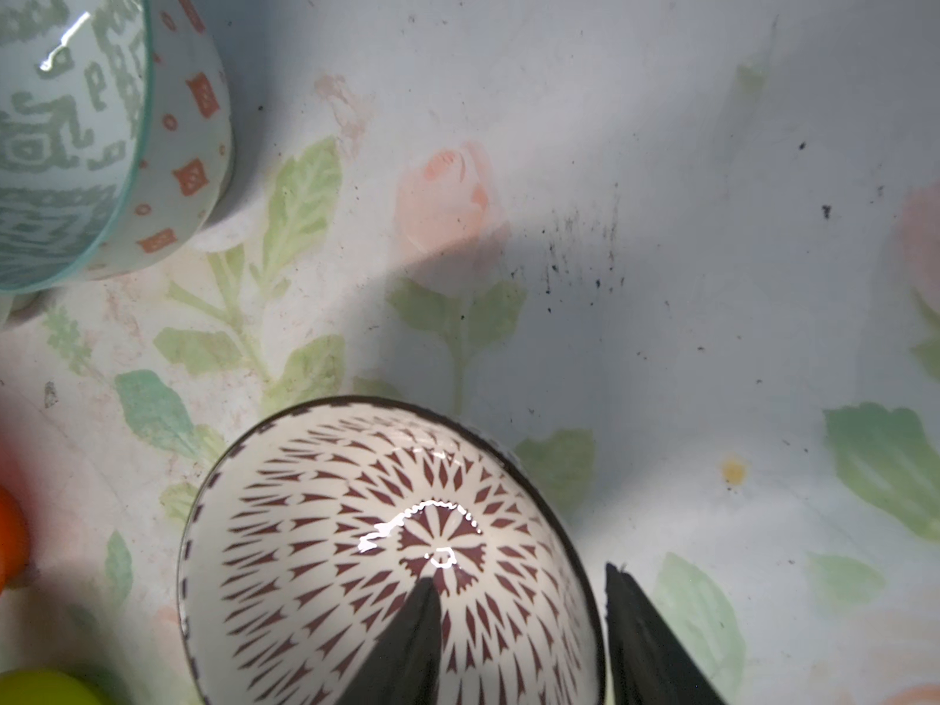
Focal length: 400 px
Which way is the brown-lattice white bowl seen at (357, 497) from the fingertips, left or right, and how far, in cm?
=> left 5.7
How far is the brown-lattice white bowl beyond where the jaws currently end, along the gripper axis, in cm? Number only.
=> 4.4
